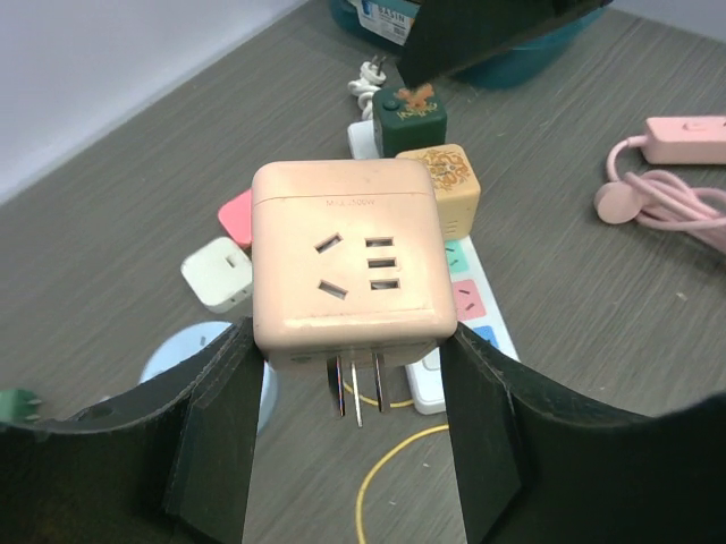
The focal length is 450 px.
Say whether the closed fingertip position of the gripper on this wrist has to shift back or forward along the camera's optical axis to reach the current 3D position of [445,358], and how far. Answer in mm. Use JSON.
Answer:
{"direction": "back", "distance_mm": 19}

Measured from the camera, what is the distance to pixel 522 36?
0.165m

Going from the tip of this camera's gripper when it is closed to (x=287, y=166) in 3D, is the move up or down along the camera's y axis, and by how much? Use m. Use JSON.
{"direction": "up", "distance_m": 0.050}

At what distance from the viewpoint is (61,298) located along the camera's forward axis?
42.3 centimetres

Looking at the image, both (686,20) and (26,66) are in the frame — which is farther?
(686,20)

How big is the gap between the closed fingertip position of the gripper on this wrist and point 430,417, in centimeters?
21.1

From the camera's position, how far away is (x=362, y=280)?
0.392ft

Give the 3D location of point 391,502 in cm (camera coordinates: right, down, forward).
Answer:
(1.9, 15.8, 30.6)

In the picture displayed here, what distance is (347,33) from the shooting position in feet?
1.977

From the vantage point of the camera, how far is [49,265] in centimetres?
44.6

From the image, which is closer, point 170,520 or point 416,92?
point 170,520

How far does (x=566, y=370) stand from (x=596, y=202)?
0.160 metres

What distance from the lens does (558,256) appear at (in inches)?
15.46

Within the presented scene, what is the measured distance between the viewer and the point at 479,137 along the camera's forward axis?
0.477 m

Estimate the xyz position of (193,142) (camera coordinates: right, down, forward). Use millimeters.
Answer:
(-201, -156, 521)

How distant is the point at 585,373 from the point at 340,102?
1.290 ft

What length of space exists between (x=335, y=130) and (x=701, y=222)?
1.181 feet

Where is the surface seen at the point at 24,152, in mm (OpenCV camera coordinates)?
(-406, -146, 526)

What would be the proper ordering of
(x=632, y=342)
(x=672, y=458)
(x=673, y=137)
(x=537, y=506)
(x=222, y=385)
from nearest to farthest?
1. (x=672, y=458)
2. (x=537, y=506)
3. (x=222, y=385)
4. (x=632, y=342)
5. (x=673, y=137)

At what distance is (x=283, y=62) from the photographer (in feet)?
1.919

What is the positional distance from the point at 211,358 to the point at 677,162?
1.568 feet

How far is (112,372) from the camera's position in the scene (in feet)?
1.238

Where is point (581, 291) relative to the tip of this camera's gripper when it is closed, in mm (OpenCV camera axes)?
(186, -4, 224)

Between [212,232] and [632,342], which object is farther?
[212,232]

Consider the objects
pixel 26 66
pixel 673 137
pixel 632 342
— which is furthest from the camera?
pixel 26 66

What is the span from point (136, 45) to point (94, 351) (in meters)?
0.395

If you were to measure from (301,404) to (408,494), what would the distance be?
0.104m
